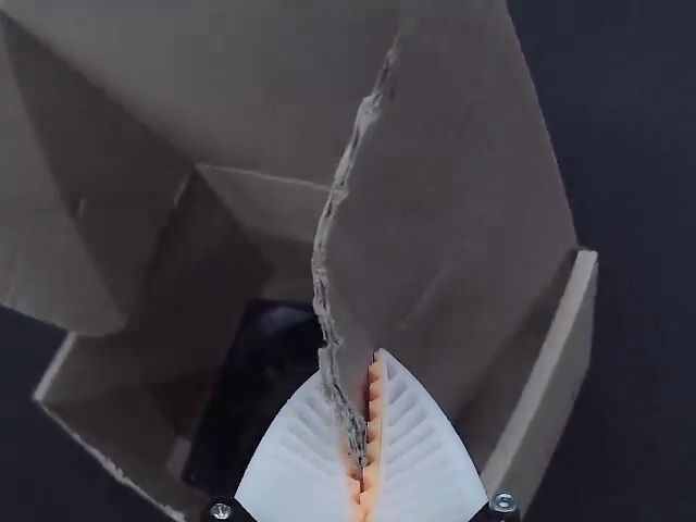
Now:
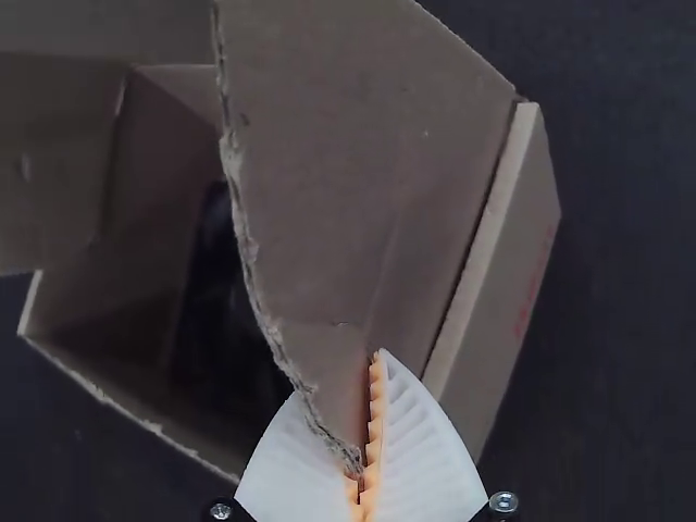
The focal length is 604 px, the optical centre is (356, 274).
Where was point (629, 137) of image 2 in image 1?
[660, 285]
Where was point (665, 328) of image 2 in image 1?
[675, 469]
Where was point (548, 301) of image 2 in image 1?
[571, 444]
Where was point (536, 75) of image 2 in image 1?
[576, 218]
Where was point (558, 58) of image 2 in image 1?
[598, 199]
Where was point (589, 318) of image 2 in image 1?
[608, 460]
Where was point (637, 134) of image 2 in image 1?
[668, 281]
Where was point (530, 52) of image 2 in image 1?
[571, 193]
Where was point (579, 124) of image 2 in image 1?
[614, 271]
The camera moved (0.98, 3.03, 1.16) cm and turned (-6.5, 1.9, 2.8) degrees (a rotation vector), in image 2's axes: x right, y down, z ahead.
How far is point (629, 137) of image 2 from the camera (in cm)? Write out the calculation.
Same point in image 1: (660, 285)
Lens distortion: too large to triangulate
Depth by eye ≈ 22.6 cm
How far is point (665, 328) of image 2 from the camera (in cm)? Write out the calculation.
Same point in image 1: (675, 469)
Lens distortion: too large to triangulate
Depth by eye ≈ 20.3 cm
